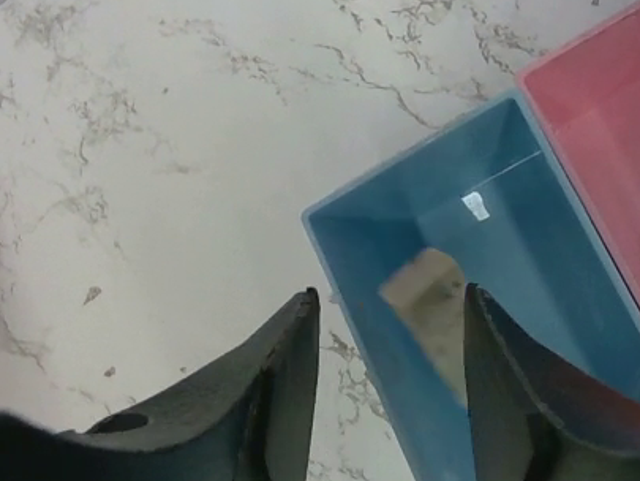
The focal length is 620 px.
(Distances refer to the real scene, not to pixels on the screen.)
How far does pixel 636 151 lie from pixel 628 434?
0.572 ft

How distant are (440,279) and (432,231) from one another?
83 mm

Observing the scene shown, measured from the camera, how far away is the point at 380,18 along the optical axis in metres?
0.260

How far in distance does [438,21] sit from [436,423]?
159 mm

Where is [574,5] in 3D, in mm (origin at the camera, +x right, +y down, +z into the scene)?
(98, -91, 226)

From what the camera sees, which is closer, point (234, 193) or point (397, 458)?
point (397, 458)

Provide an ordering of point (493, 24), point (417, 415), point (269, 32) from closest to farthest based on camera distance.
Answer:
1. point (417, 415)
2. point (493, 24)
3. point (269, 32)

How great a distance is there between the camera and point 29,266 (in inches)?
13.06

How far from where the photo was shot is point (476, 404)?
116 millimetres

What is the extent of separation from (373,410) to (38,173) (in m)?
0.211

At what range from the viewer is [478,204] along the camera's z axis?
23.3cm

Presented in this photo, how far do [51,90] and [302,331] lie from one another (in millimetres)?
272

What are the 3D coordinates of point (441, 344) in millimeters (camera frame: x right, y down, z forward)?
(34, 29, 169)

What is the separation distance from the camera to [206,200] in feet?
0.952

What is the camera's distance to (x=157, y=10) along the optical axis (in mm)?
310

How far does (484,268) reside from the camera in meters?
0.231

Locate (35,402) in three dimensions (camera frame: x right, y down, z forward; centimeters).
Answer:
(-13.9, 8.0, 32.4)

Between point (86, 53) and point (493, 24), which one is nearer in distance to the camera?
point (493, 24)

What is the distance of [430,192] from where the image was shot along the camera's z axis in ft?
0.714

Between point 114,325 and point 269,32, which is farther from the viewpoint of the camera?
point 114,325

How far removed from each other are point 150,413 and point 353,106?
0.658 ft

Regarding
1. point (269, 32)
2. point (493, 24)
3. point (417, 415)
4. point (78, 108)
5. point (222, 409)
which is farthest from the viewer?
point (78, 108)

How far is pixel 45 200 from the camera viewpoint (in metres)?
0.331
